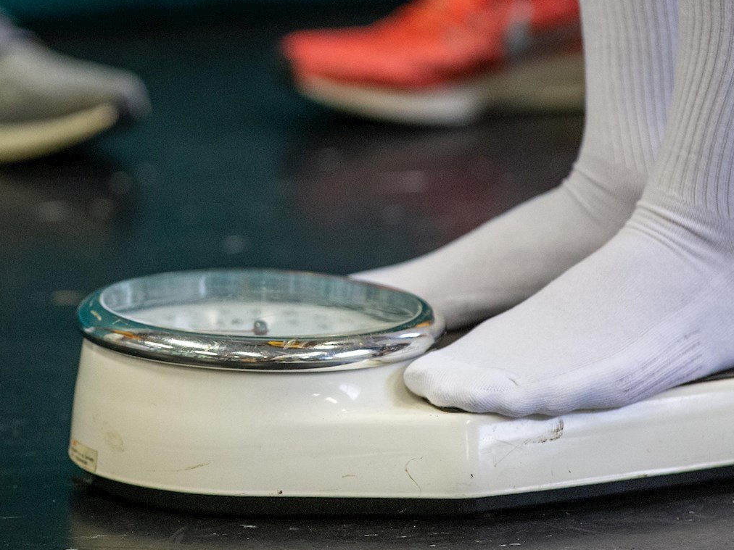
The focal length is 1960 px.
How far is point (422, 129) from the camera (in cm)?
178.2
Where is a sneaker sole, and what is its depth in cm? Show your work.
Pixel: (459, 96)
Edge pixels: (302, 94), (582, 86)
Apparent size = √((582 - 302)² + (94 - 86)²) = 280 px
True size ≈ 25.8 cm
Distance = focal length · true size / apparent size = 1960 · 25.8 / 280 = 180.6 cm
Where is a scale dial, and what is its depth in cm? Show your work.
Pixel: (258, 319)
Edge pixels: (77, 314), (442, 325)
Apparent size = √((442 - 77)² + (325 - 314)²) = 365 px
True size ≈ 17.8 cm
Distance = focal length · true size / apparent size = 1960 · 17.8 / 365 = 95.6 cm
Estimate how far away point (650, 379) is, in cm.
92.5
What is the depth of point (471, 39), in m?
1.79
